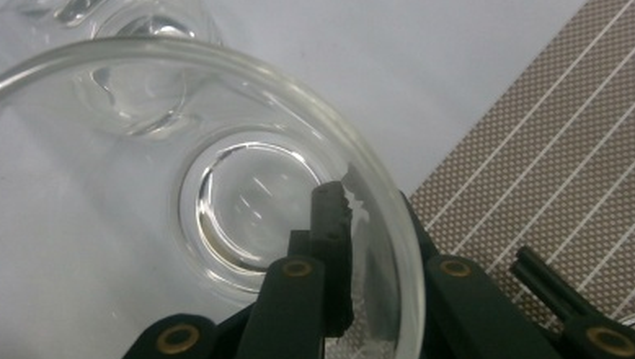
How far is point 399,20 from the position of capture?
0.149 metres

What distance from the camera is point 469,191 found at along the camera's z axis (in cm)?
13.1

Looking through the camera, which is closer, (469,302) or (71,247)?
(469,302)

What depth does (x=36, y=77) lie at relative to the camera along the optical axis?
16.3 cm

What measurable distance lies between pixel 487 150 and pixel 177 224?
0.396 feet

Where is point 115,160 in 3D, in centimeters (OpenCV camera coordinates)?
(-8.6, -0.8, 15.1)

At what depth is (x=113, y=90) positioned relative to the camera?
15.0 cm

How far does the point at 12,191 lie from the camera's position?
15.8cm

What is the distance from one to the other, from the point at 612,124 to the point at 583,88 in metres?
0.017

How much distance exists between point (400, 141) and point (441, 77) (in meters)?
0.031

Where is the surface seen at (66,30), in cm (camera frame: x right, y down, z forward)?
(-11.6, -6.9, 16.4)

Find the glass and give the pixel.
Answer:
(245, 203)

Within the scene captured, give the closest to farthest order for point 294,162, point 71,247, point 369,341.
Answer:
point 369,341 → point 294,162 → point 71,247

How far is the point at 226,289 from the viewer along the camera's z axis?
0.404ft

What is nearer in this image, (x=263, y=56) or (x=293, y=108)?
(x=293, y=108)

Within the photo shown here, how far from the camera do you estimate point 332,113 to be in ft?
0.455

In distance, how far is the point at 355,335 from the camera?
10.8 centimetres
